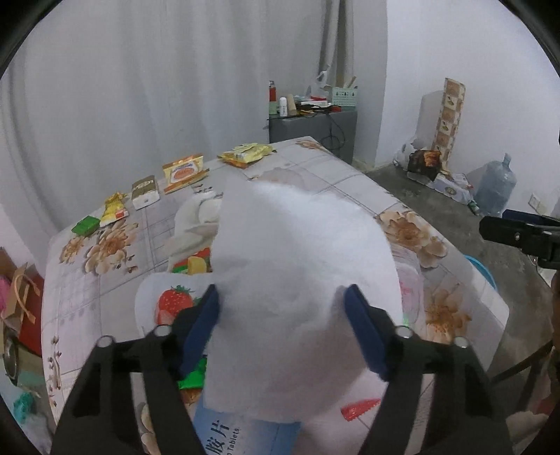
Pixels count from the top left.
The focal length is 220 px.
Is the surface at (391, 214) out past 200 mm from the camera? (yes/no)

Yes.

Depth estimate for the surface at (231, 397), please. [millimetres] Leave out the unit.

92

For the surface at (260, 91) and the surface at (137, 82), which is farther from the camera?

surface at (260, 91)

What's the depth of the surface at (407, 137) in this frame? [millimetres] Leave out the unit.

1377

